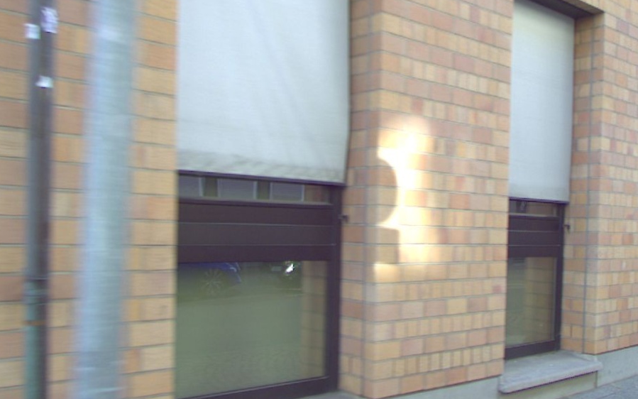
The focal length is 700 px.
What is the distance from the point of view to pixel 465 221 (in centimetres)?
527

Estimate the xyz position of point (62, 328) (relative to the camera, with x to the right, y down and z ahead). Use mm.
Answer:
(-1211, 588, 3315)

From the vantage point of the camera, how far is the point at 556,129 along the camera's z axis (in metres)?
6.63

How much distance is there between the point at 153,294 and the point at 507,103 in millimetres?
3332

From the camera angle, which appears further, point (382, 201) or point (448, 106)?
point (448, 106)

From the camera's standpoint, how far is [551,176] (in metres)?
6.60

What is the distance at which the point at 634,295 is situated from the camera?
7101mm

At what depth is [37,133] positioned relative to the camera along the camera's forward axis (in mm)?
3078

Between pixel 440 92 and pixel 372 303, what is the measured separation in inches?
61.1

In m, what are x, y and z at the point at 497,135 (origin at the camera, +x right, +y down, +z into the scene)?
(1.40, -0.48, 5.54)

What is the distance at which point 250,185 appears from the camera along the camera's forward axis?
4.73 m

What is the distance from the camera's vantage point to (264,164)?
445cm

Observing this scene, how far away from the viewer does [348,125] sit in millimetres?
4873

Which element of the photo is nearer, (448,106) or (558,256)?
(448,106)

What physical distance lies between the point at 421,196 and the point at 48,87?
8.65 feet

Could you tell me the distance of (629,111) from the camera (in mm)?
6998

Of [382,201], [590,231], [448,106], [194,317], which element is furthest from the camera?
[590,231]

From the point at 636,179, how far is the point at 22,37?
5988 mm

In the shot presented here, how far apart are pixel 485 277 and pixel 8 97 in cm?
364

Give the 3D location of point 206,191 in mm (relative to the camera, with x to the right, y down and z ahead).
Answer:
(-715, -48, 4511)

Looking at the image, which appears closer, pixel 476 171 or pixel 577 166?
pixel 476 171

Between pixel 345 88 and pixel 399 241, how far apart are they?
3.51 ft

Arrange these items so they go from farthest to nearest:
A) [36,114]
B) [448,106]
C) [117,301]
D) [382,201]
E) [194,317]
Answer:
[448,106] > [382,201] > [194,317] > [117,301] > [36,114]
